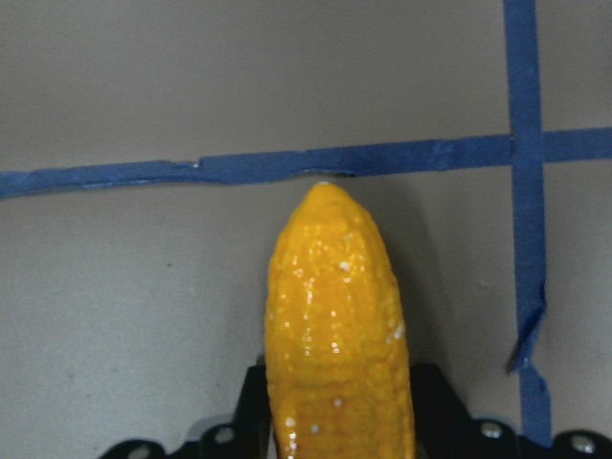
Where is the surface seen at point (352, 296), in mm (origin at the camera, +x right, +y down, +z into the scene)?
(10, 18, 111)

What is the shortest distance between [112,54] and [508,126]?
12.9cm

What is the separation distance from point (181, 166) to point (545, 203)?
4.64 inches

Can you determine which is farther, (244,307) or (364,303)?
(244,307)

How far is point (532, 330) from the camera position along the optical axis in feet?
0.472

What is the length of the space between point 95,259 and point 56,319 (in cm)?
2.5

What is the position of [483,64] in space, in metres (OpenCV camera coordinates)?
(0.054, -0.051, 0.138)

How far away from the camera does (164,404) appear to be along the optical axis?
15.1 cm

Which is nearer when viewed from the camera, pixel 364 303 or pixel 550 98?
pixel 364 303

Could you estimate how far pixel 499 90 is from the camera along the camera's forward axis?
13.9cm

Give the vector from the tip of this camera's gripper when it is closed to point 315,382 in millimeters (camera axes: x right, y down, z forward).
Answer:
(-10, -21, -48)

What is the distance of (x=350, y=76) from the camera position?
140 millimetres

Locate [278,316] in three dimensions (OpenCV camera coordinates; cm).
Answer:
(-0.9, 2.3, 11.5)

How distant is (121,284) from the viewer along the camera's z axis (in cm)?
14.8

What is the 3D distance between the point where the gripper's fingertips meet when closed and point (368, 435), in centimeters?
4.9

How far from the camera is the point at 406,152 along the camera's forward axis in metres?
0.141

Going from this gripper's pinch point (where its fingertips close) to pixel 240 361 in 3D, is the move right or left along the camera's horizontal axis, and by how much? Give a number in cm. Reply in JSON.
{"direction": "left", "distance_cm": 3.5}

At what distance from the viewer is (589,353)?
5.65 inches

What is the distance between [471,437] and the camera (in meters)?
0.107

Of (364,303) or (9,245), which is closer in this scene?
(364,303)

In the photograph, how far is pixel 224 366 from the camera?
0.149 m

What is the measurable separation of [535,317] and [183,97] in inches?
5.31

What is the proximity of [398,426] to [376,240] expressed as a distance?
0.048 metres

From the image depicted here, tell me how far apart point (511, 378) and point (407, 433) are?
51 mm
